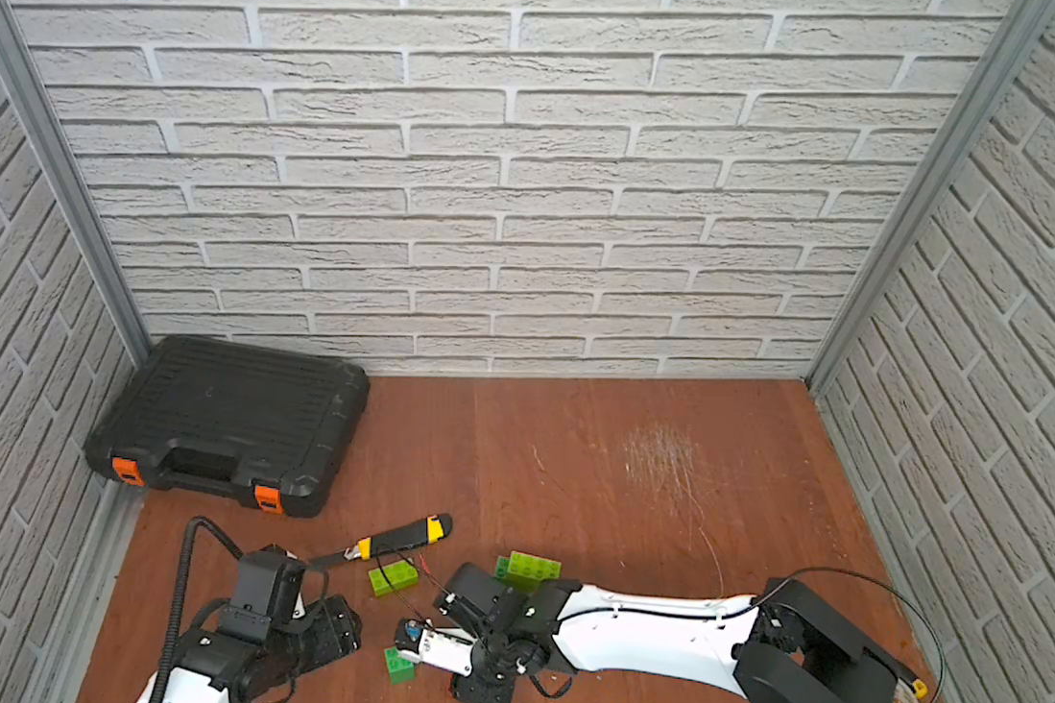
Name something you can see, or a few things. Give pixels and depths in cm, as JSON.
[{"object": "black plastic tool case", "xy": [208, 415], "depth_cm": 107.9}]
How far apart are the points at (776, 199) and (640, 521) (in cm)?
51.1
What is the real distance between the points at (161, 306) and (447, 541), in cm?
62.5
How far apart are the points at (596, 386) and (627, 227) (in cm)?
29.2
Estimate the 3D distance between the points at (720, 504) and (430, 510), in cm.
44.7
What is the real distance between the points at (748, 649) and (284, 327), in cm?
92.9
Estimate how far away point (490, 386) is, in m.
1.24
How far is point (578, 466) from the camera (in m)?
1.11
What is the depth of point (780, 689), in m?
0.46
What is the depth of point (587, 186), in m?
1.00
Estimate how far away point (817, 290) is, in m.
1.14
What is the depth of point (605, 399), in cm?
121.4
